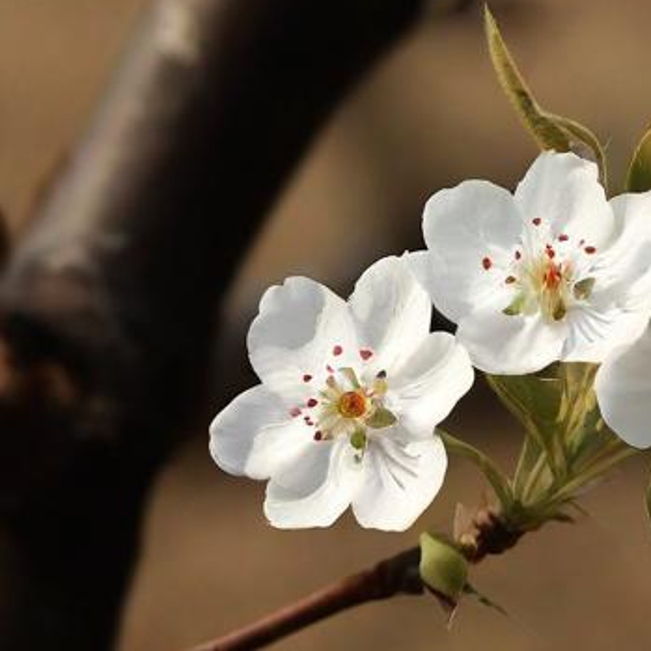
Does a 3.1 cm opening suffice to grasp the flower center at (547, 273) across its width?
Answer:
yep
How far into the scene is the flower center at (547, 273), counting from the camera? In cm, please. A rough figure will do.
Answer:
28 cm
